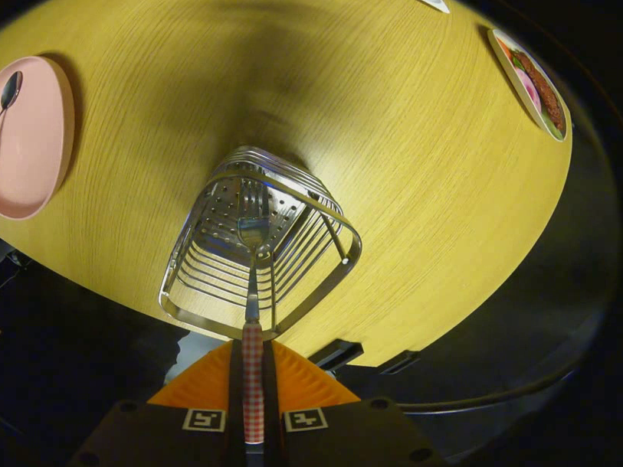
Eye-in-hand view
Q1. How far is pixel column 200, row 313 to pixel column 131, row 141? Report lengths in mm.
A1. 225 millimeters

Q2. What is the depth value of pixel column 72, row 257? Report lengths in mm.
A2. 192 millimeters

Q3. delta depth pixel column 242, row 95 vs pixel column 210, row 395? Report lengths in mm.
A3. 76 millimeters

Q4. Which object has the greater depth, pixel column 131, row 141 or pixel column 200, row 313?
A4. pixel column 200, row 313

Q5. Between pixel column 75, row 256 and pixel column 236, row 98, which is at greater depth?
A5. pixel column 75, row 256

